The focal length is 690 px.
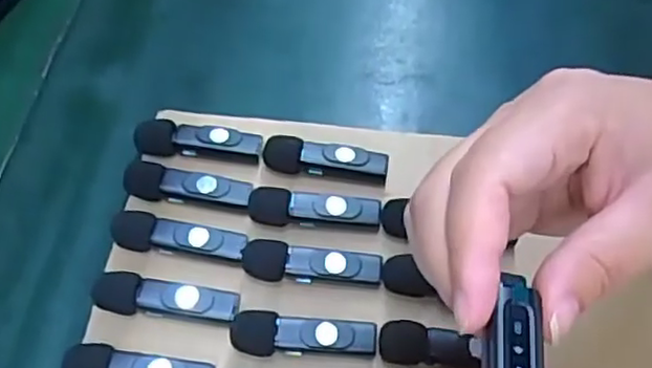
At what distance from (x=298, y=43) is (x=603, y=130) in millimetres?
244

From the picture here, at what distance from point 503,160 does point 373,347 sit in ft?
0.458

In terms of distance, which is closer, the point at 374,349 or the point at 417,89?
the point at 374,349

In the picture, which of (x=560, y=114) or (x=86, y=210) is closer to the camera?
(x=560, y=114)

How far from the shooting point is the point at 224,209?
345 millimetres

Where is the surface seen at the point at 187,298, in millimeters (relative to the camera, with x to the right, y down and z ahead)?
(-63, 51, 310)

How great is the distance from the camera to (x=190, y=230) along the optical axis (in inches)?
13.00

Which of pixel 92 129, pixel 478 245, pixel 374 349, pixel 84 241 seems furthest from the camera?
pixel 92 129

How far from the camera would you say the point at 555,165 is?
0.654ft

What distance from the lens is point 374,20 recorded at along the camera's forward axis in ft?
1.395

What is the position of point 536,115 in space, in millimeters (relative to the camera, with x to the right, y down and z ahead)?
(61, -20, 199)

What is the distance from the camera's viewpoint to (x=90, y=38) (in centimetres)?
42.2

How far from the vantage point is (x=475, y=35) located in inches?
16.52

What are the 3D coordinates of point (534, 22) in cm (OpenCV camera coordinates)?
(12.9, -10.0, 42.7)

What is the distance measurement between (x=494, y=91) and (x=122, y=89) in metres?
0.216

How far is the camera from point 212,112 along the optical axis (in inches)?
15.20

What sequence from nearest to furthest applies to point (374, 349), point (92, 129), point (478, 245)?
point (478, 245), point (374, 349), point (92, 129)

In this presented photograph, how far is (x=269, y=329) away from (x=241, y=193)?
74mm

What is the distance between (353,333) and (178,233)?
0.319 ft

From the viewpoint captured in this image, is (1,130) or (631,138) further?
(1,130)

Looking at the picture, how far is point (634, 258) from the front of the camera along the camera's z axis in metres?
0.199

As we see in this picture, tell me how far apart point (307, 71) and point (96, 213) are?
14.4cm

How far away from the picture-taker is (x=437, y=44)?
414 mm
